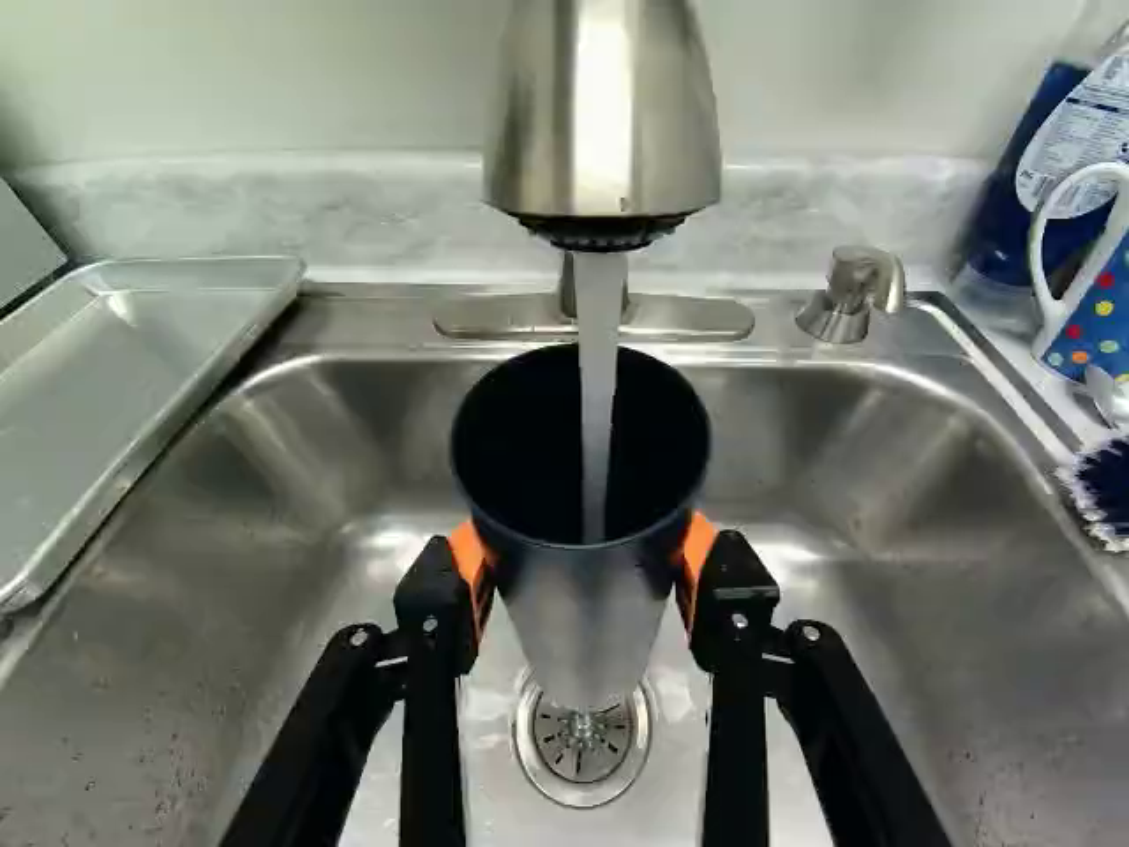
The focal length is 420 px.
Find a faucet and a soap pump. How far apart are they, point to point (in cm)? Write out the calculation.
Faucet: at (604, 124), depth ≈ 7.8 cm
Soap pump: at (851, 293), depth ≈ 31.1 cm
Difference in the image plane ≈ 20.2 cm
Depth difference = 31.1 − 7.8 = 23.3 cm
Total distance = √(difference in the image plane² + depth difference²) = √(20.2² + 23.3²) = 30.8 cm
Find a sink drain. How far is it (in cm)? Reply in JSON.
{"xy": [583, 747], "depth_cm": 34.5}
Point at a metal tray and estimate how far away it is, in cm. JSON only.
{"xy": [133, 397], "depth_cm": 29.7}
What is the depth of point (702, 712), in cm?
35.5
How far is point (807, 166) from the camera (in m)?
0.338
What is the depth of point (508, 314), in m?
0.350
